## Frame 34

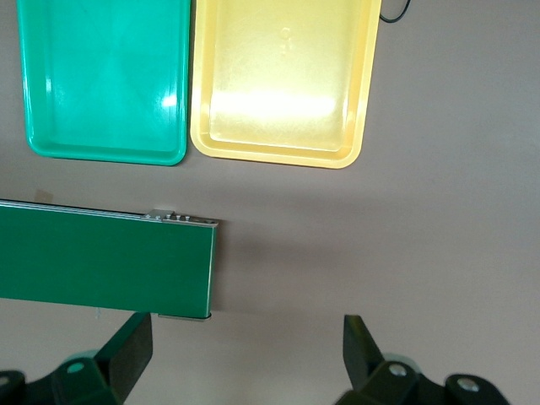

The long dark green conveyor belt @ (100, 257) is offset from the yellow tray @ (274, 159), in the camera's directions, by 27cm left, 15cm down and 2cm back.
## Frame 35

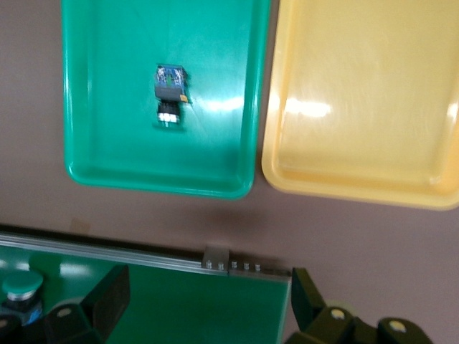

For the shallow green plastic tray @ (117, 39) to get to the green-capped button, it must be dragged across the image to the left.
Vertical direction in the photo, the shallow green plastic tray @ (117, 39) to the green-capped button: down.
